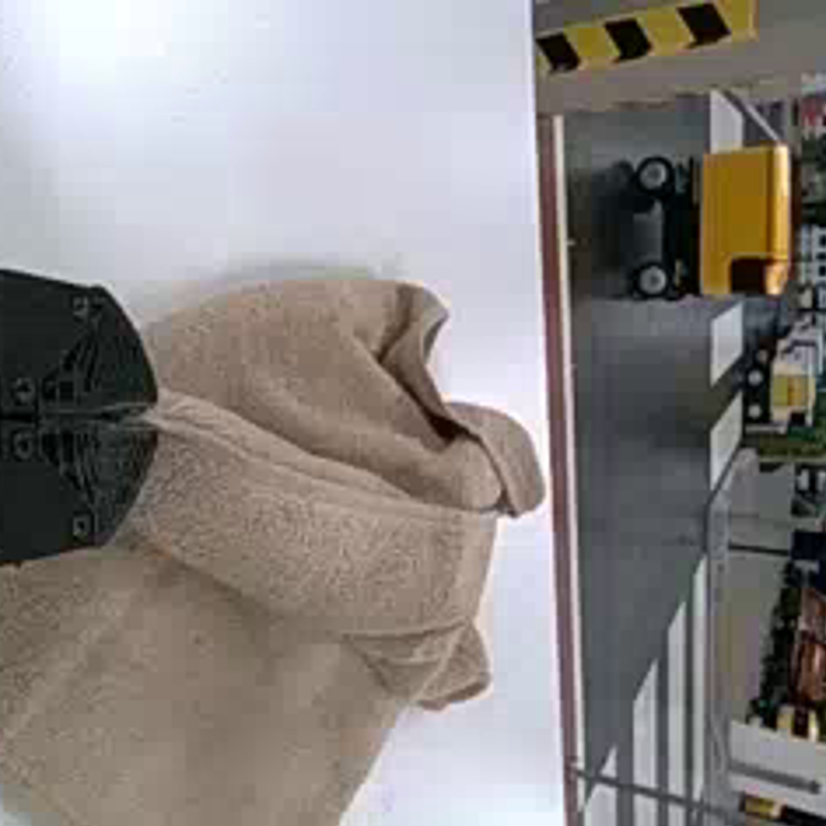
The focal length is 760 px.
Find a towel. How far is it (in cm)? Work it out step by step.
Position in the image: (169, 677)
Edges: (5, 793), (443, 395)
Apparent size = √((443 - 5)² + (793 - 395)²) = 592 px
True size ≈ 23.4 cm
Distance from the camera = focal length · true size / apparent size = 760 · 23.4 / 592 = 30.0 cm
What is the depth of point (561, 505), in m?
3.145
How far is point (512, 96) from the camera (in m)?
0.569
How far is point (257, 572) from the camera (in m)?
0.276
